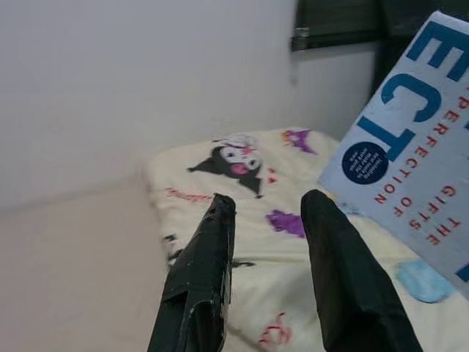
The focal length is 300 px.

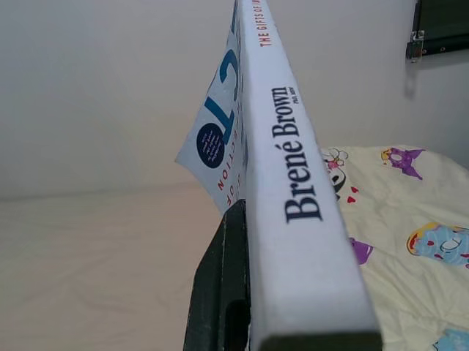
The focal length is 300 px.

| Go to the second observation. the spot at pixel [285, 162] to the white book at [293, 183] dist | 6 millimetres |
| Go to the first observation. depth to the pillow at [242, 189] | 771 millimetres |
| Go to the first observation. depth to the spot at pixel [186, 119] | 891 millimetres |
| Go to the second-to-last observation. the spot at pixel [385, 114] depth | 221 millimetres |
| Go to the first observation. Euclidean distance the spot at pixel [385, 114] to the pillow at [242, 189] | 565 millimetres |
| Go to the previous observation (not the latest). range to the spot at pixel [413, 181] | 217 millimetres |
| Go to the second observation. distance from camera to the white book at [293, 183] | 70 millimetres |
